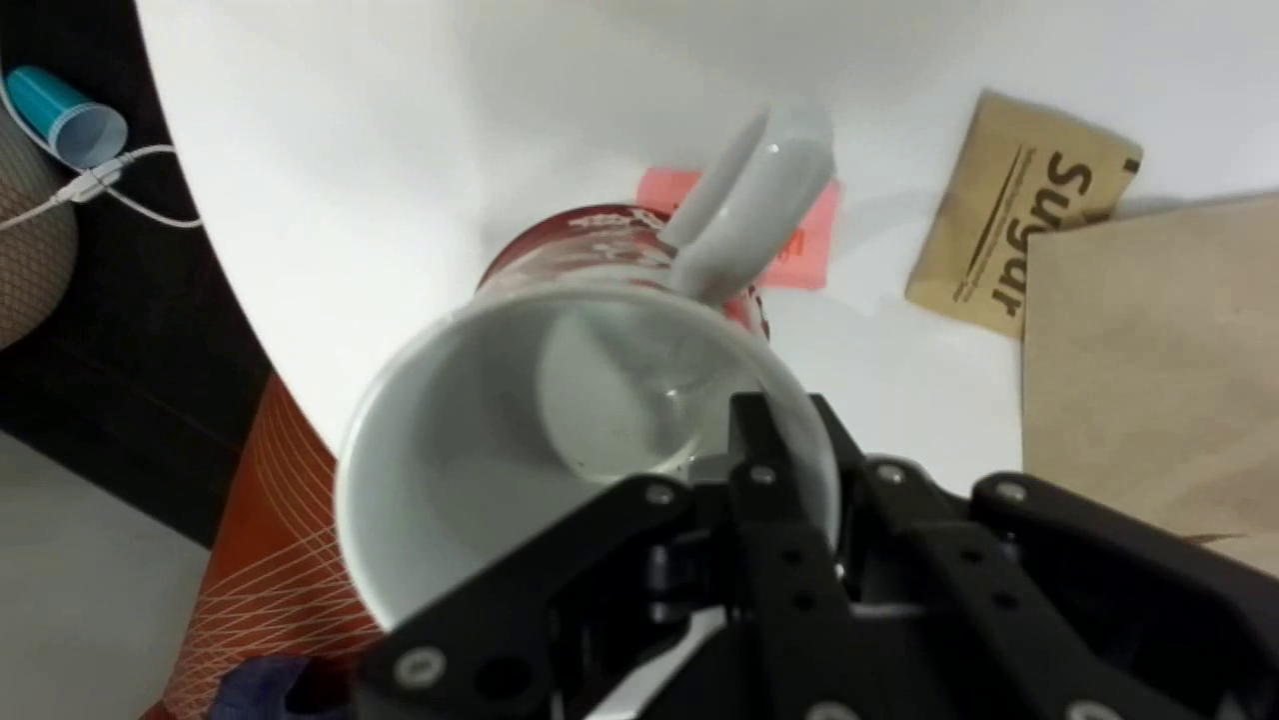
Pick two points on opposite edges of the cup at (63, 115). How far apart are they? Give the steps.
Physical span ≈ 7.9 cm
Endpoints: (48, 142), (77, 91)
Span in the image = √((77 − 48)² + (142 − 91)²) = 59 px
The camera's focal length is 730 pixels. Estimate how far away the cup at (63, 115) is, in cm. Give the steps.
Depth = focal length × physical span ÷ span in the image = 730 × 7.9 ÷ 59 = 97.7 cm
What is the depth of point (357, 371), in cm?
26.9
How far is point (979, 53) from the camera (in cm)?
21.0
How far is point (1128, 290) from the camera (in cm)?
22.2
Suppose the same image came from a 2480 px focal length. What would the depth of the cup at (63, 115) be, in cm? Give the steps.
Depth = focal length × physical span ÷ span in the image = 2480 × 7.9 ÷ 59 = 332.1 cm
